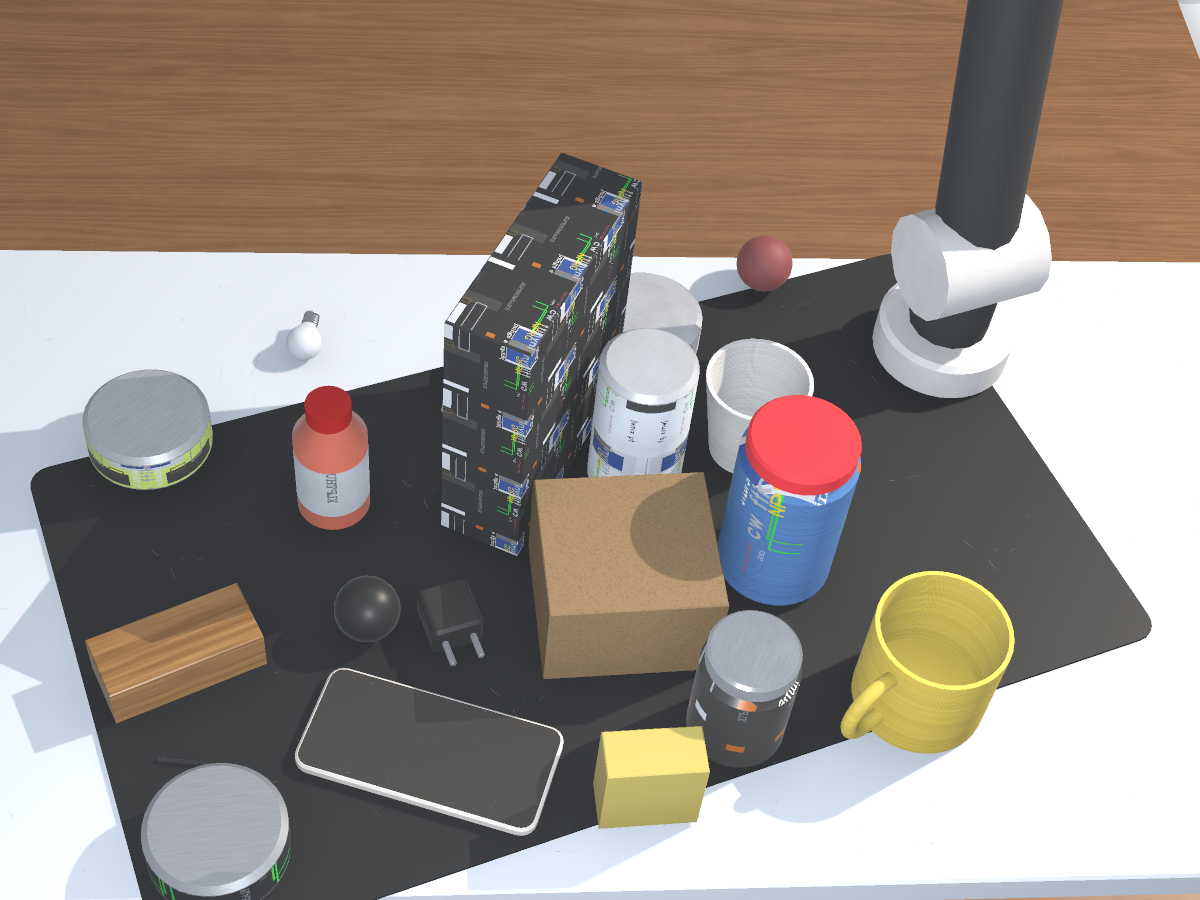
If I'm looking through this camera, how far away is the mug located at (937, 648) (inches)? 47.8 in
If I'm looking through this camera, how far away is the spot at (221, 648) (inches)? 44.8 in
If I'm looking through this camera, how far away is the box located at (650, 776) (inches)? 42.1 in
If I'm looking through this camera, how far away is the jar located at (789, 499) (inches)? 44.6 in
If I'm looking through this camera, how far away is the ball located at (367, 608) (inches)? 45.5 in
